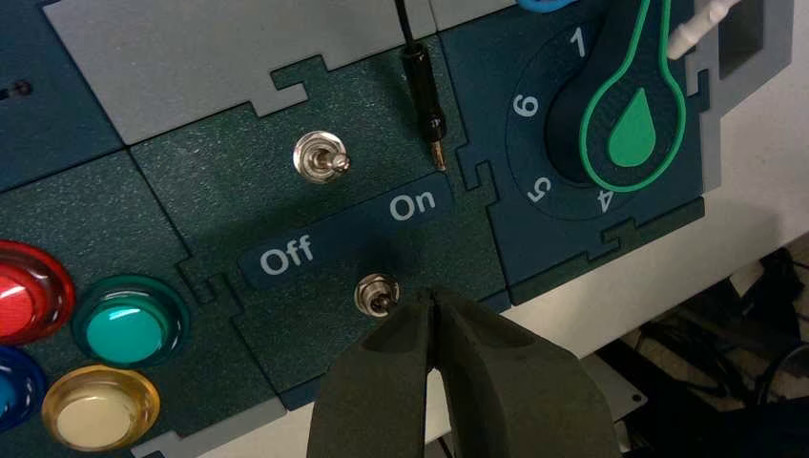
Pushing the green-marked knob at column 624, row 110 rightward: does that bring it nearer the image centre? no
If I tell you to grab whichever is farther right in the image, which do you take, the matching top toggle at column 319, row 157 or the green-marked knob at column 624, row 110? the green-marked knob
